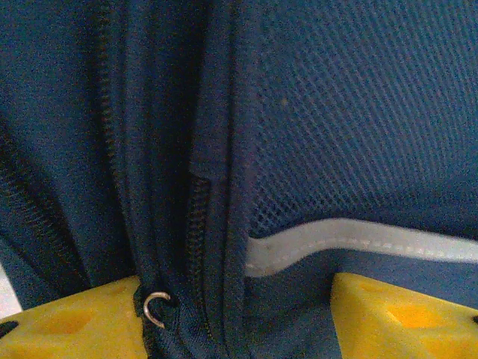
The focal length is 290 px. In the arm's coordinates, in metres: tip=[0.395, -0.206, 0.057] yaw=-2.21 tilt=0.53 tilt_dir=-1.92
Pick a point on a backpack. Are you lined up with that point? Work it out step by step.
Backpack: at (234, 153)
Where the gripper would land: (244, 287)
Error right in the picture: about -0.007 m
Error up in the picture: about 0.047 m
Picture right, in the arm's axes = (cos(yaw), sin(yaw)) = (cos(-2.21), sin(-2.21)) = (-0.597, -0.803)
Picture up, in the arm's axes = (-sin(yaw), cos(yaw)) = (0.803, -0.597)
Move = error right * picture right + error up * picture up = -0.007 * (-0.597, -0.803) + 0.047 * (0.803, -0.597) = (0.042, -0.022) m
New position = tip + move = (0.395, -0.206) + (0.042, -0.022) = (0.437, -0.228) m
Length of the move = sqrt(0.042^2 + (-0.022)^2) = 0.047 m
Lined up (within 0.02 m)? 0.047 >= 0.02, so no
